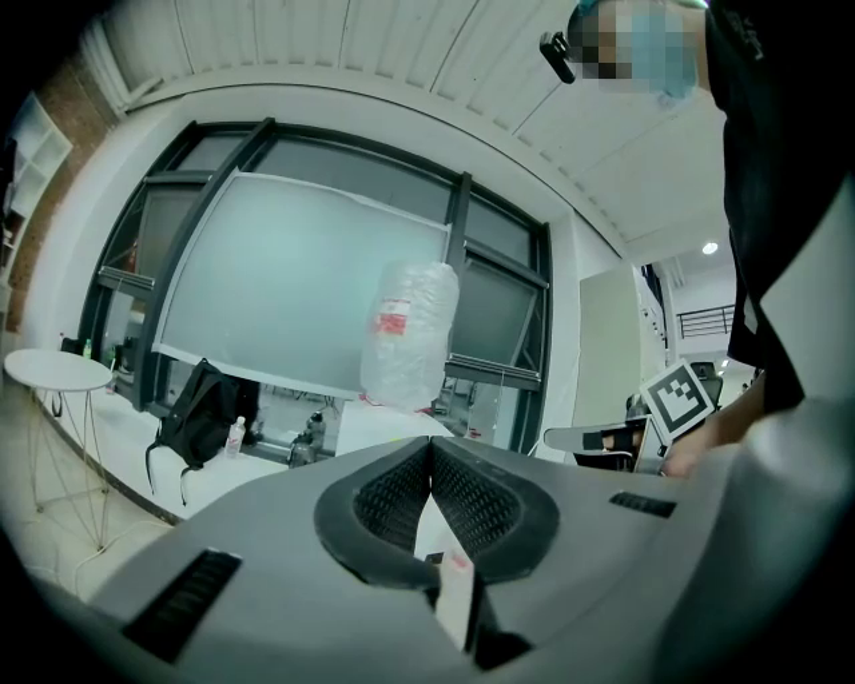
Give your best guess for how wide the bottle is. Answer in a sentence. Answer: In reality, the bottle is 25.6 cm wide.
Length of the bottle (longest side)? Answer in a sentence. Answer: Measured along its longest side, the bottle is about 45.3 cm.
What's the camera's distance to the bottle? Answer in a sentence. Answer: The camera is separated from the bottle by 56.9 cm.
